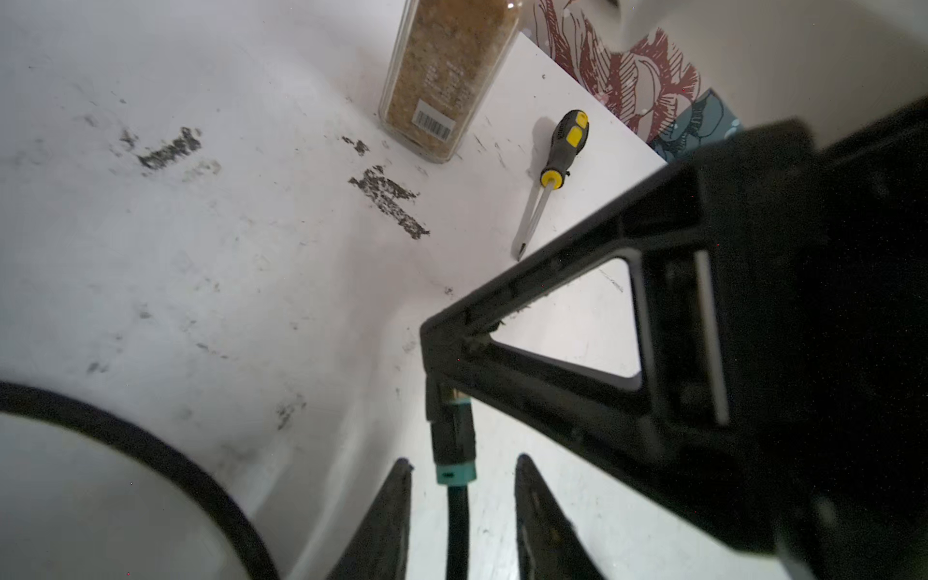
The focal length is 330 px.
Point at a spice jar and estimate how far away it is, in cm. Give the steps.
Position in the image: (447, 75)
Edge pixels: (396, 39), (491, 86)
Span in the image = √((491 - 396)² + (86 - 39)²) = 106 px
Actual span ≈ 5.0 cm
Depth = focal length · actual span / span in the image = 330 · 5.0 / 106 = 15.6 cm
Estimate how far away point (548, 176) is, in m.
0.235
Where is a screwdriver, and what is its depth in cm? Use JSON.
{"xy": [552, 170], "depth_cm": 23.1}
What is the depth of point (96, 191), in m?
0.119
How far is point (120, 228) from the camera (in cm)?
11.7
